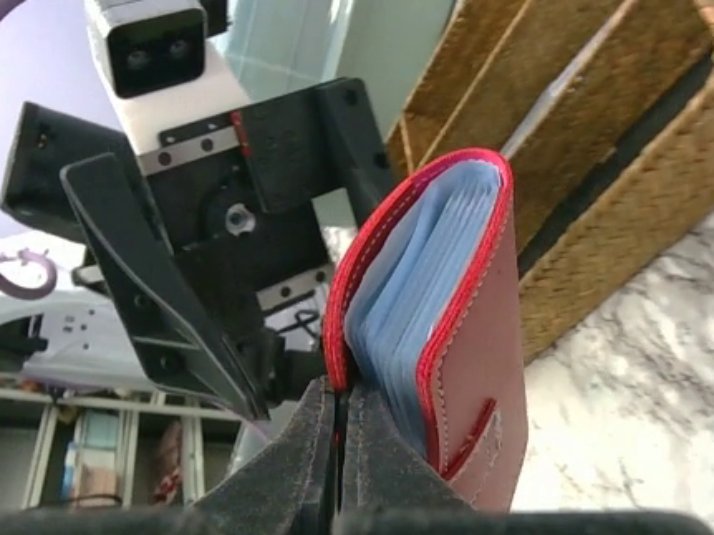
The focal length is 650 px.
Estimate, in the real 3D scene, the distance from the surface at column 431, row 106 to the surface at column 400, row 226. (in meters)
Answer:
Roughly 0.442 metres.
camera to the surface at column 395, row 4 distance pls
(in meters)
Answer:
Roughly 0.626 metres.
Report the depth value at the surface at column 17, row 356. (in meters)
Answer:
Roughly 0.572 metres.
